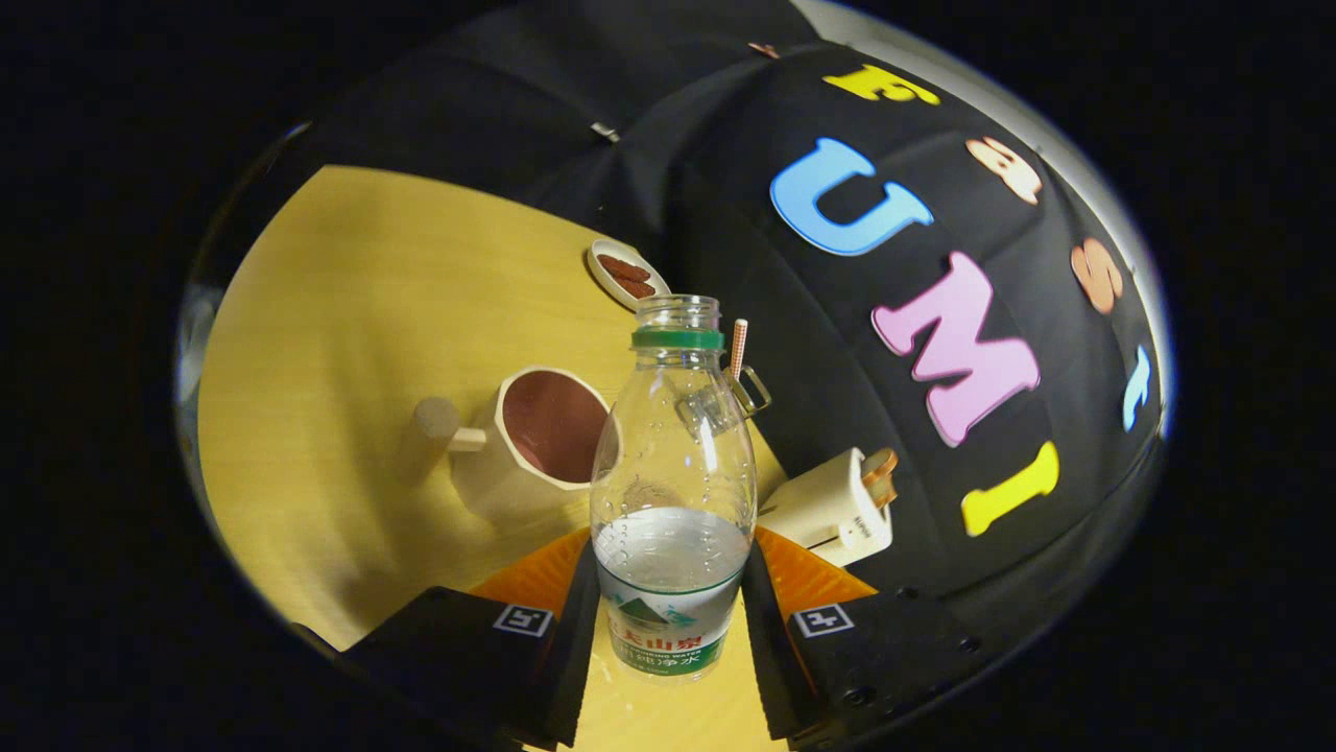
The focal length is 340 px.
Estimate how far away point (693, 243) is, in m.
0.745
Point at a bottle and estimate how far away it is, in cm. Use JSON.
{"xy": [674, 463], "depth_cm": 9.9}
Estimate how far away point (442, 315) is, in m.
0.272
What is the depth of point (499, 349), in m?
0.310
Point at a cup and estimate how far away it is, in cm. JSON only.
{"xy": [517, 478], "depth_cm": 14.5}
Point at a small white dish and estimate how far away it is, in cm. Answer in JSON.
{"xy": [605, 247], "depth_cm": 65.0}
